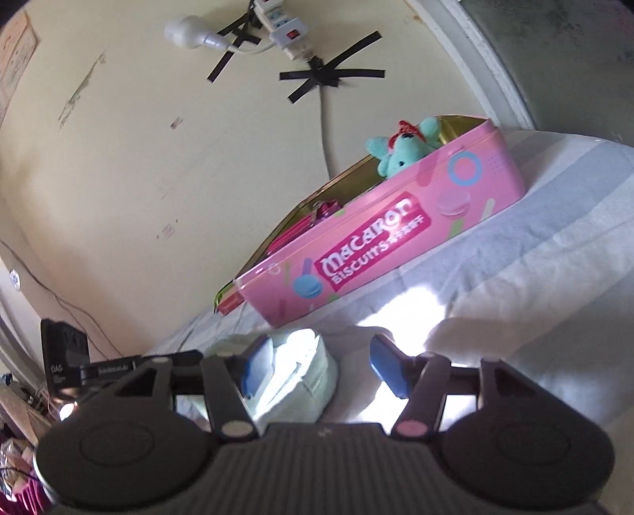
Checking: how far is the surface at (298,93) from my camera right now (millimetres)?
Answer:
508
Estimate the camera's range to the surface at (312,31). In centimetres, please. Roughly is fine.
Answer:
44
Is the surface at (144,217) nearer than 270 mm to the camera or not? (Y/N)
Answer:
N
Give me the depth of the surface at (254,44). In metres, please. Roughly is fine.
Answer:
0.46
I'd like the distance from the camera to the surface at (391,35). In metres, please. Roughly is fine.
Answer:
0.44
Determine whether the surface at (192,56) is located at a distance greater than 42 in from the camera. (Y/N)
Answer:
N
